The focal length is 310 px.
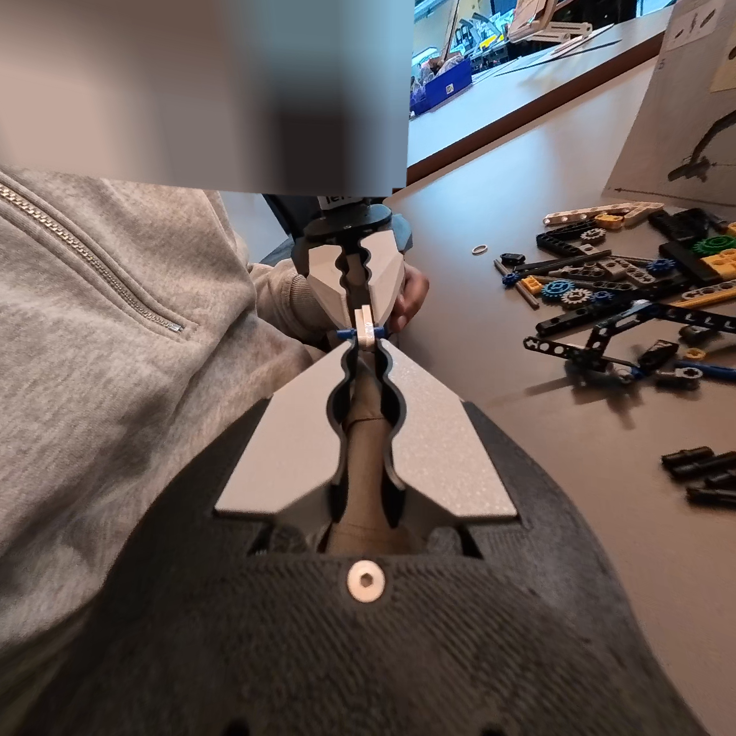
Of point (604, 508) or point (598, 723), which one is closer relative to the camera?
point (598, 723)

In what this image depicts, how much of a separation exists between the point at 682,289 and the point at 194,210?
0.331m

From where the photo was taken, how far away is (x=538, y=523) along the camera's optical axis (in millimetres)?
62

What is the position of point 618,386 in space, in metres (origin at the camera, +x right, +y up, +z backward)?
(0.136, -0.010, -0.167)

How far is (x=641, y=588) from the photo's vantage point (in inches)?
4.37

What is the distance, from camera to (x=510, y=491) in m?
0.068

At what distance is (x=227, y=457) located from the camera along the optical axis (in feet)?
0.248

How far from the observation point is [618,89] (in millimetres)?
536

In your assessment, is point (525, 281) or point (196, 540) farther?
point (525, 281)

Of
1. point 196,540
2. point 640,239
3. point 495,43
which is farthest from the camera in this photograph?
point 495,43

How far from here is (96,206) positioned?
0.585ft

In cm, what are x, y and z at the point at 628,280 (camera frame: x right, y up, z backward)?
(18.3, 6.2, -21.7)

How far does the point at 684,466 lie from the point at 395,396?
0.418ft

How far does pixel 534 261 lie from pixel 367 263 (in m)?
0.179

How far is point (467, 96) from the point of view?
1273 mm

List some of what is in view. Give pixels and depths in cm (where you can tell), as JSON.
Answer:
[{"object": "instruction sheet", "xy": [685, 99], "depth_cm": 22.9}, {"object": "blue pin", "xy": [345, 333]}]

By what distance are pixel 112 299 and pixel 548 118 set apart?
78.6 centimetres

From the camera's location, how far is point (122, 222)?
18.9cm
